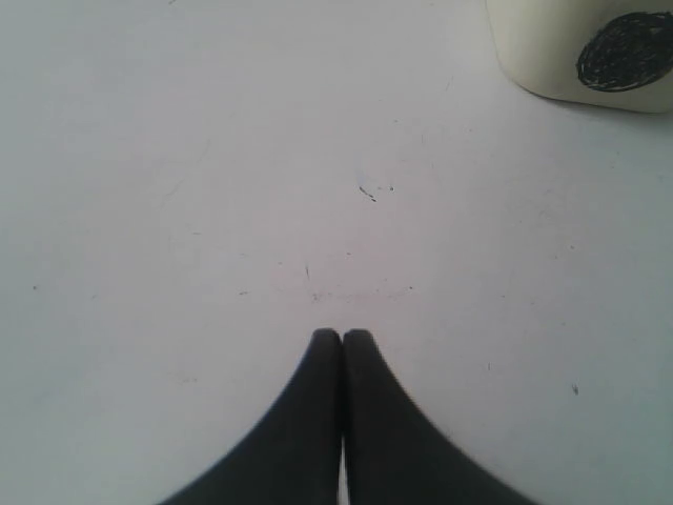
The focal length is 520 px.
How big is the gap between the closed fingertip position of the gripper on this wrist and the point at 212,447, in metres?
0.13

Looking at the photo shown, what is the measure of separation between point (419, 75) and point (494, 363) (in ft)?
0.84

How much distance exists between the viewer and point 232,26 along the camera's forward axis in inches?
17.39

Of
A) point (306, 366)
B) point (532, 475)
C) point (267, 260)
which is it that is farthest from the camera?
point (267, 260)

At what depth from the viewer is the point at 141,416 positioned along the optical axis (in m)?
0.22

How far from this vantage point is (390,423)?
0.08 metres

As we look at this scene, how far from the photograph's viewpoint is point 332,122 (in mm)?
386

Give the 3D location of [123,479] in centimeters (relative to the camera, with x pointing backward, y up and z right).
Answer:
(-20.7, -9.9, -8.4)

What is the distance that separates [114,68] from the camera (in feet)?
1.28

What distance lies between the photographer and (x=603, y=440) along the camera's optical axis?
250 millimetres

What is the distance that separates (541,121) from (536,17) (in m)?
0.08

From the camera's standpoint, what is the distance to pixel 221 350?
0.830 ft

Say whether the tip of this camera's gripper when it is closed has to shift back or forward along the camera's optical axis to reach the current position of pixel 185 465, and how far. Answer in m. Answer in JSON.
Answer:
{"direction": "forward", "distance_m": 0.093}

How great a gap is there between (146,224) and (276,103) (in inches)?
5.64

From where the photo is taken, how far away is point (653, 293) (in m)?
0.32

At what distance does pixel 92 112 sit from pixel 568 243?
33.3 centimetres

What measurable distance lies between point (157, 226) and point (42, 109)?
0.13 meters

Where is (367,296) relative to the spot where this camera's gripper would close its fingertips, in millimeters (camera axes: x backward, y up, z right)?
(-172, -6, 17)

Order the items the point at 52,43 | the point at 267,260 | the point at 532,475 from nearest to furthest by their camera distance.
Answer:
the point at 532,475 < the point at 267,260 < the point at 52,43

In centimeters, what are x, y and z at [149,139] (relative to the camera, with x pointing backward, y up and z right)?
(-34.9, 6.0, -12.4)

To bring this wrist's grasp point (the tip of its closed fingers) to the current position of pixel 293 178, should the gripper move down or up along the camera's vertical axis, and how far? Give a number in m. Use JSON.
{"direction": "up", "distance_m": 0.066}

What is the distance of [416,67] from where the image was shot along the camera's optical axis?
43.8cm

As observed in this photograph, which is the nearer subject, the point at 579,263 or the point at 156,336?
the point at 156,336

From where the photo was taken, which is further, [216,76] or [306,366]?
[216,76]

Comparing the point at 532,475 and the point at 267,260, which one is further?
the point at 267,260

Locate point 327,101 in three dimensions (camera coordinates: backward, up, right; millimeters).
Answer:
(-399, 98, -5)

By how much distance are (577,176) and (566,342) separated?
5.82 inches
